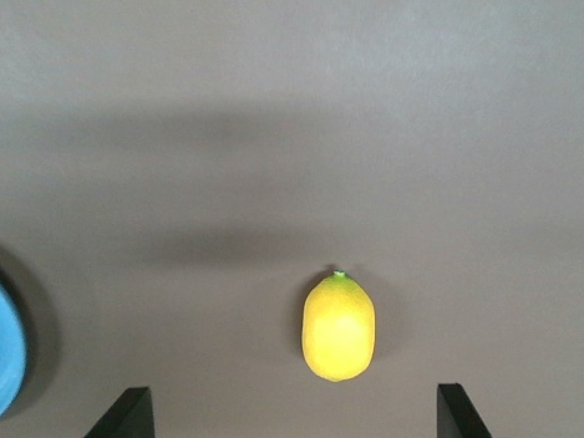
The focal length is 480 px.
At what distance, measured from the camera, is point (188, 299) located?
430mm

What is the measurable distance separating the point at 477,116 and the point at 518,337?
20.5 cm

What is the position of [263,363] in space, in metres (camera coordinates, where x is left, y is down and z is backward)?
(0.025, 0.132, -0.443)

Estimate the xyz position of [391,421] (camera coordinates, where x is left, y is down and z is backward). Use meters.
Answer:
(-0.095, 0.193, -0.452)

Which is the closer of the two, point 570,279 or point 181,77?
point 181,77

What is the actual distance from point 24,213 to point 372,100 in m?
0.303

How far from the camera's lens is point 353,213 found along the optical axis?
402 mm

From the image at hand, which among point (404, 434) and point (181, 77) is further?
point (404, 434)

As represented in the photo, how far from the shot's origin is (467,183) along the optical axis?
38.9 cm

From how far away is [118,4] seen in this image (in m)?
0.369

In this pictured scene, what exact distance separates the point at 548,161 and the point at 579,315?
147mm

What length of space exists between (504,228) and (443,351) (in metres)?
0.125

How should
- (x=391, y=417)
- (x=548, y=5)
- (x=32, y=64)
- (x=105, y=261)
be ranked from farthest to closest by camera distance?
(x=391, y=417) > (x=105, y=261) > (x=32, y=64) > (x=548, y=5)

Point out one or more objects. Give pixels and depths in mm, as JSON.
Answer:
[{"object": "lemon", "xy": [339, 327], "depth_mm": 367}]

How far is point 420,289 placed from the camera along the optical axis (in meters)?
0.416

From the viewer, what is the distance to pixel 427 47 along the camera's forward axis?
0.363 meters

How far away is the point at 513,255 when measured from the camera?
403 mm

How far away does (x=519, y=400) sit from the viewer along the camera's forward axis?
17.31 inches
